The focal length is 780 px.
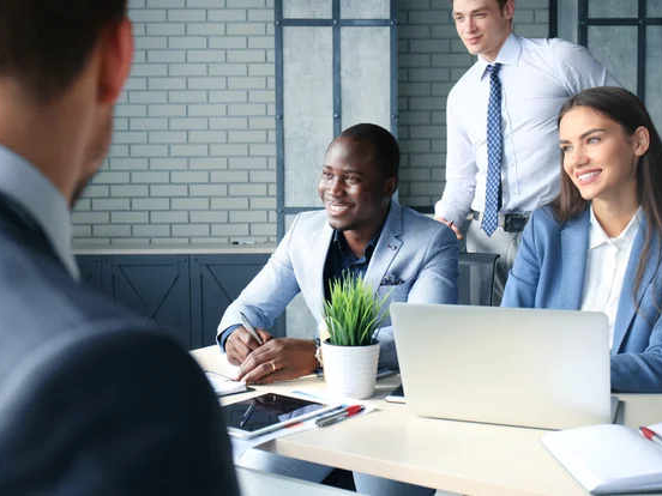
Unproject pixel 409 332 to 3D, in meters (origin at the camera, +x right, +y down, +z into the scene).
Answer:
(0.16, 0.17, 1.55)

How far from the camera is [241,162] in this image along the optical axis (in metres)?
5.70

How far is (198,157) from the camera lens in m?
5.71

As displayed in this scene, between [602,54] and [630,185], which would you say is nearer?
[630,185]

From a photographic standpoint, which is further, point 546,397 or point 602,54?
point 602,54

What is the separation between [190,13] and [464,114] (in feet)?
9.53

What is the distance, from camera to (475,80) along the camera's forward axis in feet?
11.2

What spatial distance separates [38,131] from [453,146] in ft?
10.6

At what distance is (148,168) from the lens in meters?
5.74

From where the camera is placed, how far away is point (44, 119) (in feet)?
1.30

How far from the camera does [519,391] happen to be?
59.1 inches

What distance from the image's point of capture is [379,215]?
2540 mm

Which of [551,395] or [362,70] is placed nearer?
[551,395]

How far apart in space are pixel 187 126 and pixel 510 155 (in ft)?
10.0

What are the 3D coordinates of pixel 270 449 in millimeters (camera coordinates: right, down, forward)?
(-115, 385, 1481)

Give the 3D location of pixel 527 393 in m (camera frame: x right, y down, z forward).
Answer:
(0.38, 0.28, 1.50)

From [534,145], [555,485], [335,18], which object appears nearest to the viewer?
[555,485]

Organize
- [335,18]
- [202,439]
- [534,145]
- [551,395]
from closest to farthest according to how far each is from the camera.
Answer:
1. [202,439]
2. [551,395]
3. [534,145]
4. [335,18]

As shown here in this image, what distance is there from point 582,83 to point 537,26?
2671 mm

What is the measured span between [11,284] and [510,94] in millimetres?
3154

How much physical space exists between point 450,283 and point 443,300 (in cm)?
8

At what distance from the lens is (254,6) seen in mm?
5614

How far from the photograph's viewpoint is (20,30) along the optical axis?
1.25 feet
